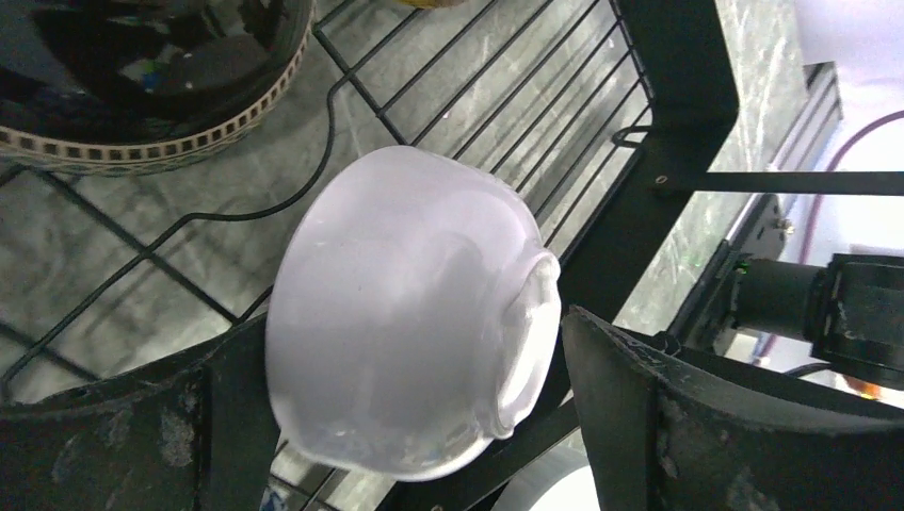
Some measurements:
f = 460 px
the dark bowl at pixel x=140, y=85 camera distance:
97 millimetres
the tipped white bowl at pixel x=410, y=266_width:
76 millimetres
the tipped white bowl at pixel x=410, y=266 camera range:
104 millimetres
